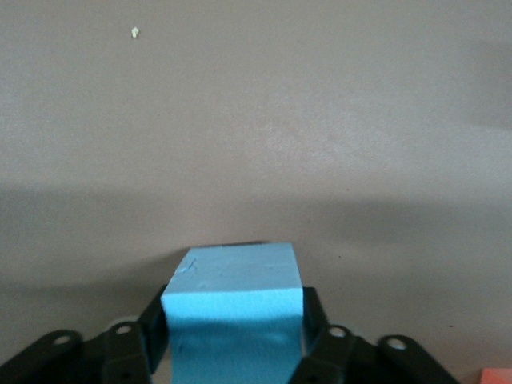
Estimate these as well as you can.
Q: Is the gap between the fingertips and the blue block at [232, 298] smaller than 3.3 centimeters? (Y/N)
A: N
